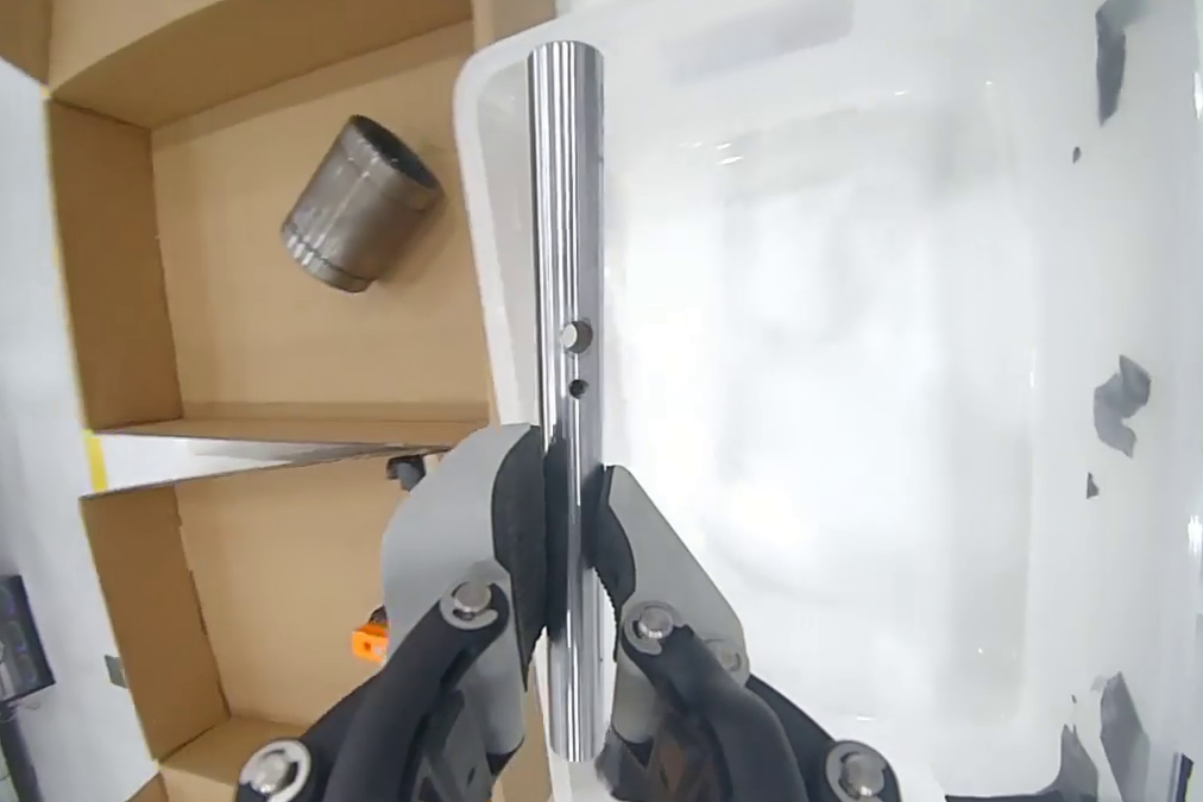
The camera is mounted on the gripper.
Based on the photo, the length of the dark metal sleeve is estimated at 8cm.
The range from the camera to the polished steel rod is 12cm.
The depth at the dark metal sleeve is 27cm.
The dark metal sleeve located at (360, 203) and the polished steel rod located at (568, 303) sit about 20cm from each other.
